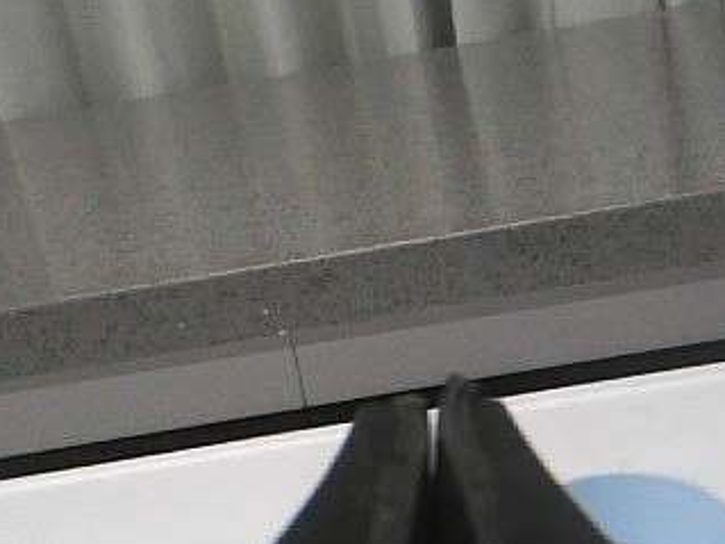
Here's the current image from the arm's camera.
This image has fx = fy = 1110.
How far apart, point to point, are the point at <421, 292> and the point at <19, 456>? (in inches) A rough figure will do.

10 inches

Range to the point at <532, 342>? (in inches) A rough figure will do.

23 inches

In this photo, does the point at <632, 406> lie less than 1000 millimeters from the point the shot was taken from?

yes

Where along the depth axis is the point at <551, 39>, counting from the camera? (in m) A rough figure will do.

1.06 meters

